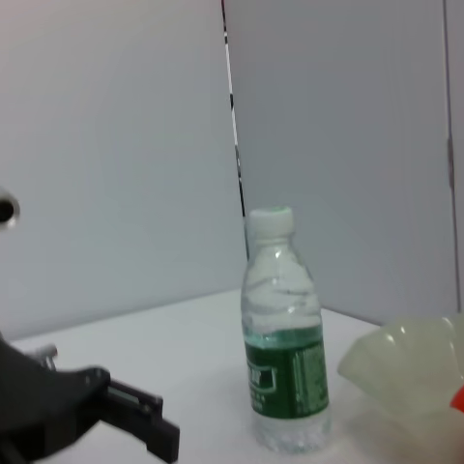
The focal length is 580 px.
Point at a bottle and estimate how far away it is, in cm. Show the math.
Pixel: (283, 338)
Edges: (242, 334), (322, 326)
Span in the image = sqrt((322 - 242)**2 + (334 - 326)**2) = 80 px
Physical span ~ 5.8 cm
Distance = focal length * physical span / span in the image = 580 * 5.8 / 80 = 42.0 cm
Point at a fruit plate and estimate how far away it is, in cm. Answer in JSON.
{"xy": [412, 367], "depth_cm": 49.7}
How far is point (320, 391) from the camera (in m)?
0.428
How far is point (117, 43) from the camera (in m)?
0.831
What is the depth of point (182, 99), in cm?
87.7
